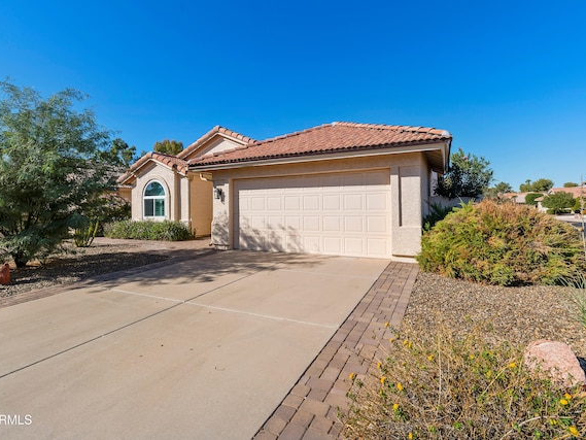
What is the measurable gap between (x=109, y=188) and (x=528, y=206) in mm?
11092

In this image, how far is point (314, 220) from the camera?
1021 cm

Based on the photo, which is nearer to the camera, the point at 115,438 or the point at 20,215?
the point at 115,438

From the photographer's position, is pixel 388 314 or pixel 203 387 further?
pixel 388 314

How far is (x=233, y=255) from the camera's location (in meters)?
10.3

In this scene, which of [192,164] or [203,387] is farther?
[192,164]

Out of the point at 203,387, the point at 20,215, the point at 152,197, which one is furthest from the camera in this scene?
the point at 152,197

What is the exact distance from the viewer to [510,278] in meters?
5.98

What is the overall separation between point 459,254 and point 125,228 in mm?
16303

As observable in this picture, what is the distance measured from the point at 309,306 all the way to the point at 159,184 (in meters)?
14.3

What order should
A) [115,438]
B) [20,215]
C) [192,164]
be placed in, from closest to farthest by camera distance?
[115,438]
[20,215]
[192,164]

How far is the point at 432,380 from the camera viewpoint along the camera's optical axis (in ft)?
6.51

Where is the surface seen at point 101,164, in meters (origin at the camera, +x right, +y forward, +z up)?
(-5.73, 8.41, 1.66)

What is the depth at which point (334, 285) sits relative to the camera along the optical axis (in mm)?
6282

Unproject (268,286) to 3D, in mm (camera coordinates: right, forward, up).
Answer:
(-545, 6232, -1463)

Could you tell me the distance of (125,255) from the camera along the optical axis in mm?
10483

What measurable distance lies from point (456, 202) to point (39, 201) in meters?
18.3

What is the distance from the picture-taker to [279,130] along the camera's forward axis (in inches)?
848

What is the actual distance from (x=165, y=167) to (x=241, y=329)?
14184 millimetres

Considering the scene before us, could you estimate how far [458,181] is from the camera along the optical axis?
712 inches

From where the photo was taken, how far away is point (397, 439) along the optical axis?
5.71 ft

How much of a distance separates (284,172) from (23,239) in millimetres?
7695

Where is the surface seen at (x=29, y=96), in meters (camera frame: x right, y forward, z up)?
(-6.76, 7.18, 3.17)
